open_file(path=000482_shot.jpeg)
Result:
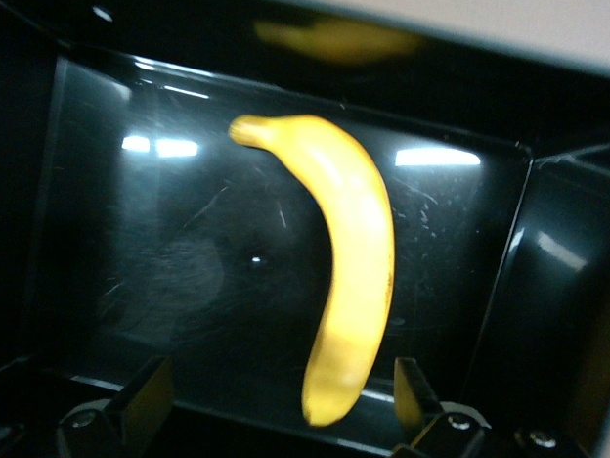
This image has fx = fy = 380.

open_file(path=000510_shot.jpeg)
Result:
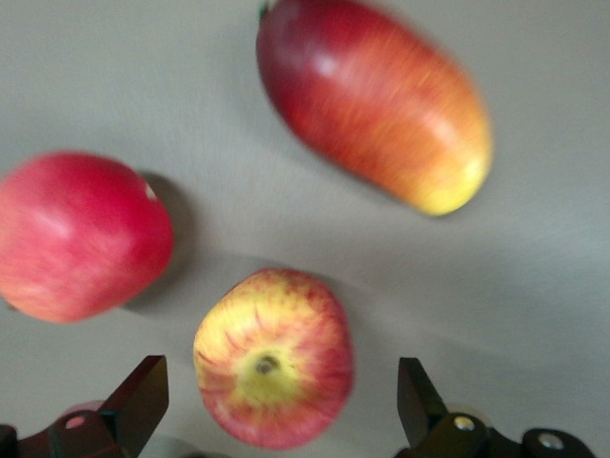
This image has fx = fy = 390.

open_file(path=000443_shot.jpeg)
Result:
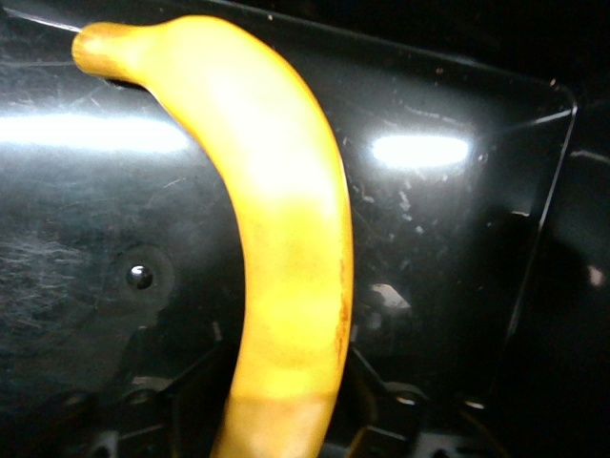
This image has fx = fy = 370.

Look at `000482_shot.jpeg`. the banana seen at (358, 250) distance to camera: 19.9 centimetres
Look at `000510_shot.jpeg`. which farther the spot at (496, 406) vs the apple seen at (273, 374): the spot at (496, 406)
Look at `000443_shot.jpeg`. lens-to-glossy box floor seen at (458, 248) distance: 14.3 centimetres
